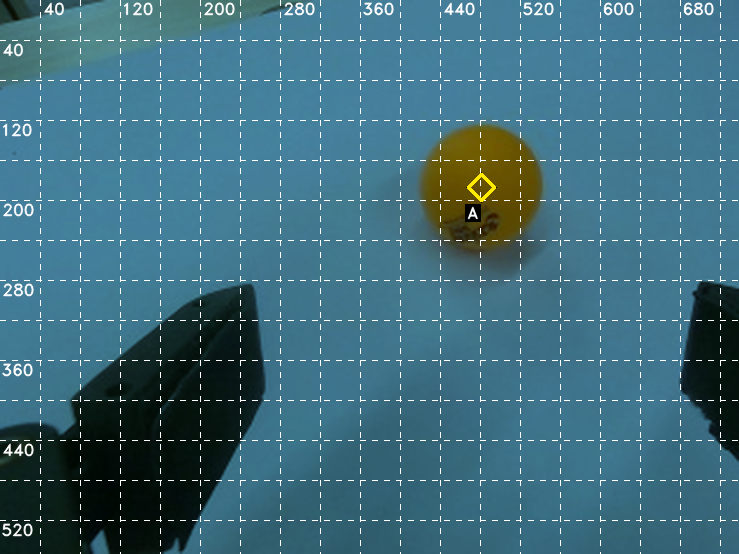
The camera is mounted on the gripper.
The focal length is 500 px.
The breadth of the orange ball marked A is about 4 centimetres.
